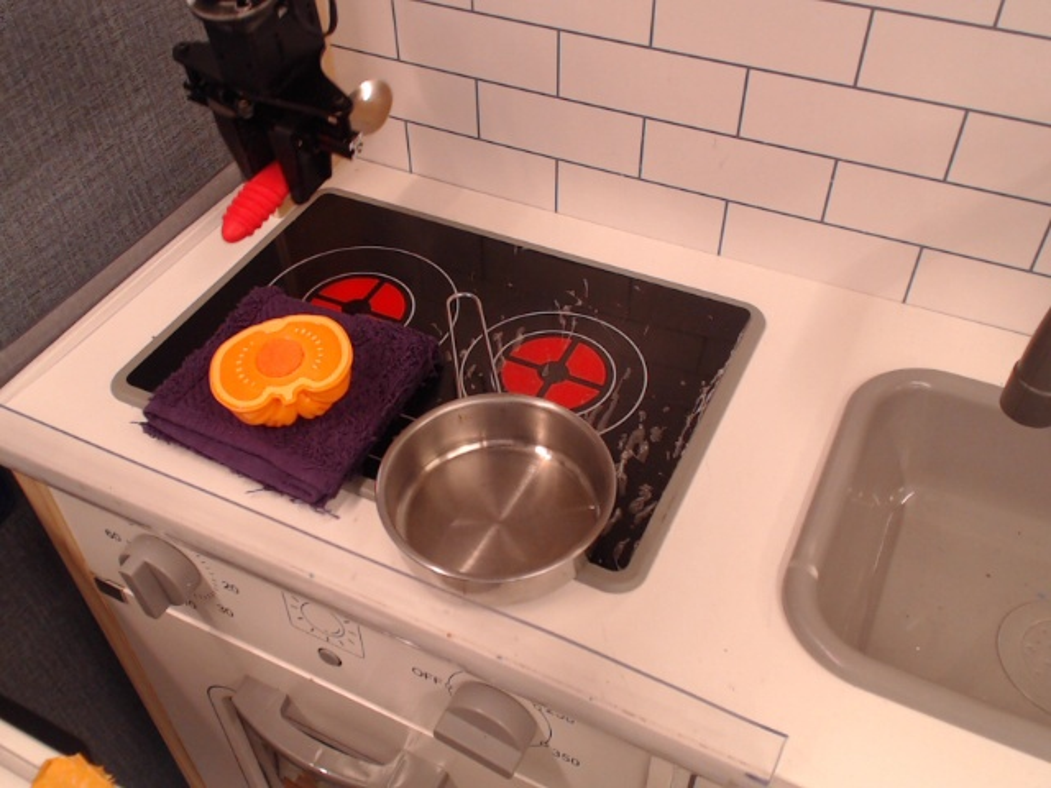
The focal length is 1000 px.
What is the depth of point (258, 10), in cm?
42.4
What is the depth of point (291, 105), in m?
0.456
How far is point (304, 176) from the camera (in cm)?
48.8
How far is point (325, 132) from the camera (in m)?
0.470
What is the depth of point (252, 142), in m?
0.501
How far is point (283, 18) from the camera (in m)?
0.447
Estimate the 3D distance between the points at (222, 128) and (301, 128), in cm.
5.0
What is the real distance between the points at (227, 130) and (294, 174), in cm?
4.0
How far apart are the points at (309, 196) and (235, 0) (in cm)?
10.4
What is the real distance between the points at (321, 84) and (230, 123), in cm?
5.4
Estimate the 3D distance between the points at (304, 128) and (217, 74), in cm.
4.8
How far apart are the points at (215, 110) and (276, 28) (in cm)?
5.9
